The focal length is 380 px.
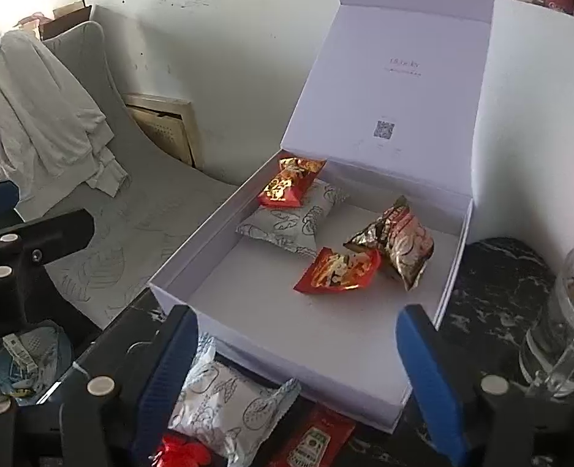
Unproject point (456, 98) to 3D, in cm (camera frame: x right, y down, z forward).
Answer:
(18.1, -14.2, 35.5)

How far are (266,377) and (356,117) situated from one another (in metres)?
0.282

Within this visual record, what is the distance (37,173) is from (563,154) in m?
0.932

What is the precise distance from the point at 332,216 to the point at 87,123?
2.347ft

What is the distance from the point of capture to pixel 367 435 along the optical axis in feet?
0.828

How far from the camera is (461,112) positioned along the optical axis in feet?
1.148

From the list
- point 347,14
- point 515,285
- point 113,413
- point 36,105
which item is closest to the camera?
point 113,413

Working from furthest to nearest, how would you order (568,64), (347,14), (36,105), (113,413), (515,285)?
(36,105), (347,14), (515,285), (568,64), (113,413)

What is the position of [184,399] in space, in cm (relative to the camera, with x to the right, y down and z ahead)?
(-7.4, 12.0, 24.6)

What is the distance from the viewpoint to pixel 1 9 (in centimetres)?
123.8

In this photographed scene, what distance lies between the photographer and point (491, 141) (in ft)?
1.027

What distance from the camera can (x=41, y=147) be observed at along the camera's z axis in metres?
0.715

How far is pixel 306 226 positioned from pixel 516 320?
0.223 m

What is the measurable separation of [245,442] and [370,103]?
1.153ft

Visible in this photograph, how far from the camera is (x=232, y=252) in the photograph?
1.295ft

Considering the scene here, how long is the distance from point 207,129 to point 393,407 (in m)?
0.866

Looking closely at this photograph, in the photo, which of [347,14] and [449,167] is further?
[347,14]

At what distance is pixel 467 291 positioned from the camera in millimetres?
332

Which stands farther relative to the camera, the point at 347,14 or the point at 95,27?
the point at 95,27

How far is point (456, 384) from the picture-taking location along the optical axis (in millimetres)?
76

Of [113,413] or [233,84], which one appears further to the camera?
[233,84]

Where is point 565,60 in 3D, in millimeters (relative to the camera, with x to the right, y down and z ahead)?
(227, -137, 220)

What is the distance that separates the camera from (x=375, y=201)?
405 millimetres
